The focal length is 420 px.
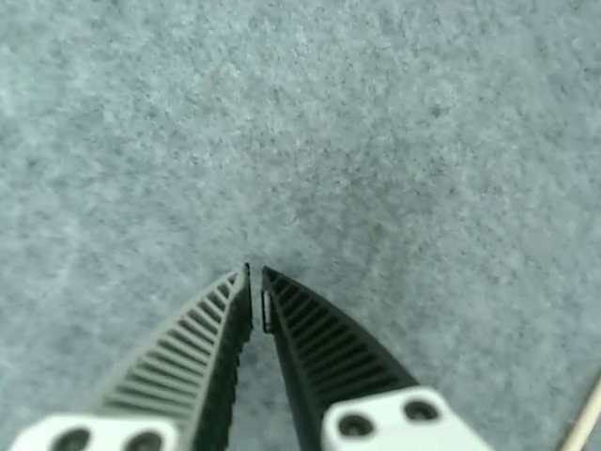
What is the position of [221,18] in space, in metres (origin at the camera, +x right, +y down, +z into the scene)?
(-0.025, -0.066, 0.136)

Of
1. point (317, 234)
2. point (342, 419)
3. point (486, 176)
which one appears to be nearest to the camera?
point (342, 419)

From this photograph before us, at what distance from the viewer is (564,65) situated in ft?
0.605

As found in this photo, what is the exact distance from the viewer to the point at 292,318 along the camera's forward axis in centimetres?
10.5

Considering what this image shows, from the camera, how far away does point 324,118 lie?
0.147 meters

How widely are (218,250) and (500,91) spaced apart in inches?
5.09

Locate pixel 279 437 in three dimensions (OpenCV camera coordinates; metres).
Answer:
(-0.007, 0.068, 0.137)

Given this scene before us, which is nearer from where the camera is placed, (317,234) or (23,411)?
(23,411)

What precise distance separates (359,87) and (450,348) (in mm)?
102

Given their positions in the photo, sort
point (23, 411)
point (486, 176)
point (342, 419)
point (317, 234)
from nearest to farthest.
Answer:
point (342, 419) < point (23, 411) < point (317, 234) < point (486, 176)

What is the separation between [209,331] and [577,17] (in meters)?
0.206

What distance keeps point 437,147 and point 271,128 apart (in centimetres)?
6.5

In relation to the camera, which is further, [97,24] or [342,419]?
[97,24]

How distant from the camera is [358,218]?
15.0 centimetres

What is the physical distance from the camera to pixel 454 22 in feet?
0.544

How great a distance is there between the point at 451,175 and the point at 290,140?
0.065 metres

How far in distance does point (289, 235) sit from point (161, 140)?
0.050m

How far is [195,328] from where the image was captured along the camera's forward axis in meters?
0.099

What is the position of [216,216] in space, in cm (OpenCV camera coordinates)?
(-2.7, -0.3, 13.3)

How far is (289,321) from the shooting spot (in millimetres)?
104

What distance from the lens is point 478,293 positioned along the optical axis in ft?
0.545

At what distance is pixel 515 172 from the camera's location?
17.4 centimetres
